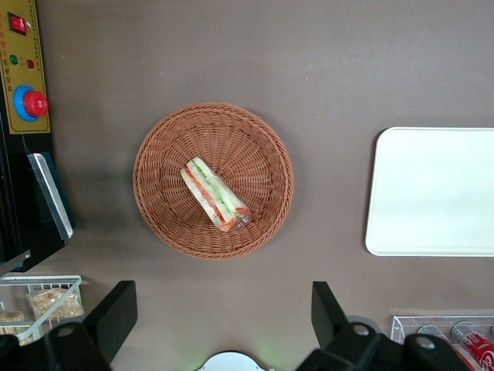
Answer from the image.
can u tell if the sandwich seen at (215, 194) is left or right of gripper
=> left
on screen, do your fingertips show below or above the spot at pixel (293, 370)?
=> above
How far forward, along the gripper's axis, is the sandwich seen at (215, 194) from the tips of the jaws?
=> 348 mm
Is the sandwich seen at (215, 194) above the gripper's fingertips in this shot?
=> yes
